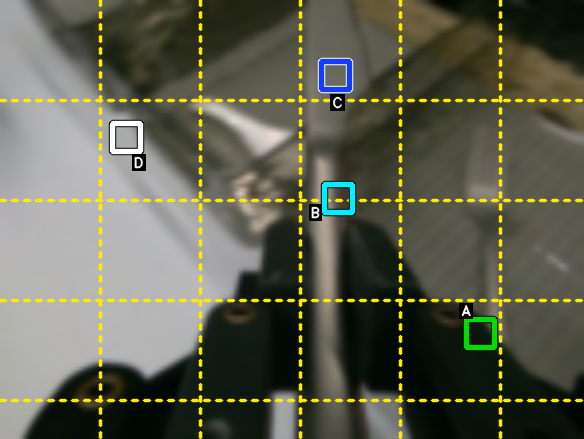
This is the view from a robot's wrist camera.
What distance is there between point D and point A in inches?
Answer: 12.2 in
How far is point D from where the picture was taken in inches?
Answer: 12.3 in
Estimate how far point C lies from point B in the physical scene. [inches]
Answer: 2.4 in
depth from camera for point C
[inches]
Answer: 6.3 in
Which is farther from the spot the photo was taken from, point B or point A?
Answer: point B
